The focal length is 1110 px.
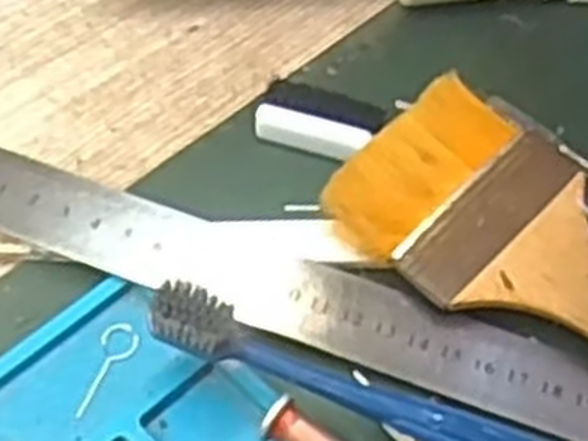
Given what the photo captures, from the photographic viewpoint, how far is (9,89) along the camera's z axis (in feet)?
1.246

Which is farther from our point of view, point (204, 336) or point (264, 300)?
point (264, 300)

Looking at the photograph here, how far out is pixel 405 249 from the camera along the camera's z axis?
32.8 cm

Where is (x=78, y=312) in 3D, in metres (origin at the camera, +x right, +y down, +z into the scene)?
(-0.062, 0.026, 0.325)

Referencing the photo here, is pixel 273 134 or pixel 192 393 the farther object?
pixel 273 134

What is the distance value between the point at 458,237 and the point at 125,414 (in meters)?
0.108

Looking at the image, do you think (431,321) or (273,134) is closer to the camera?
(431,321)

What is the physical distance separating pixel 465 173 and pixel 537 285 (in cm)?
4.2

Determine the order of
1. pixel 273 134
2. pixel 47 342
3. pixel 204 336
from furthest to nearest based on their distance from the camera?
pixel 273 134 > pixel 47 342 > pixel 204 336

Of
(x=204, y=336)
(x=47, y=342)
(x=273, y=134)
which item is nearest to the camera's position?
(x=204, y=336)

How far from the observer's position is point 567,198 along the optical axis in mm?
334

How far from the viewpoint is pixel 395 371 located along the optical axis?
31.8cm

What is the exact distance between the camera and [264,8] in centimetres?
40.6

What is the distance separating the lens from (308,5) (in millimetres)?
407

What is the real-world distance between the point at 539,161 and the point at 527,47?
2.68 inches

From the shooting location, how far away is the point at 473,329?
325 mm

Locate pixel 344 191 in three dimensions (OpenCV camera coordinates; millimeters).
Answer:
(15, -9, 336)

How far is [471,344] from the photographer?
0.323 m

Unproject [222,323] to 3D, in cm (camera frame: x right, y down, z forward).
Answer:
(-1.8, 2.7, 29.3)

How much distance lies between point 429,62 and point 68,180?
0.132 metres

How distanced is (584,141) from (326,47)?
0.096 m

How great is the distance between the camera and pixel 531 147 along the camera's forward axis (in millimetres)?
340

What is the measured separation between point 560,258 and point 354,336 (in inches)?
2.56
